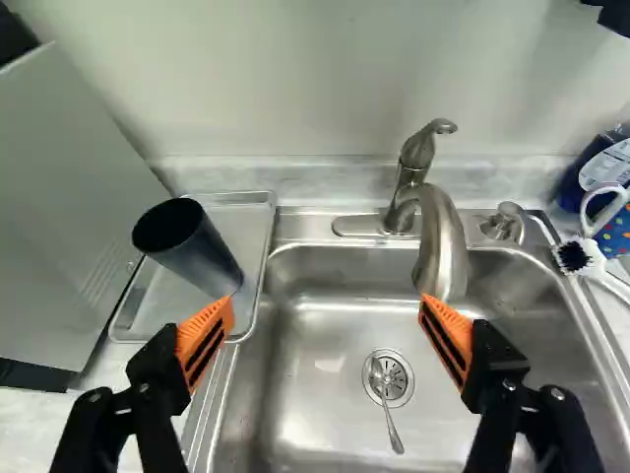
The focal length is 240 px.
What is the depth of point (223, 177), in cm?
50.6
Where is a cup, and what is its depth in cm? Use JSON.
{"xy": [197, 254], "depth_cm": 29.8}
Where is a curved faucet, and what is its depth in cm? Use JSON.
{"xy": [442, 246], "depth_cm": 22.0}
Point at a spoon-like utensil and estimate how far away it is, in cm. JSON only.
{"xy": [391, 425], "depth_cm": 47.1}
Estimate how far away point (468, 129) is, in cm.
41.9
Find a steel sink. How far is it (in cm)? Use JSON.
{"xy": [326, 425], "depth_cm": 47.2}
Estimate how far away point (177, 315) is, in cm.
39.7
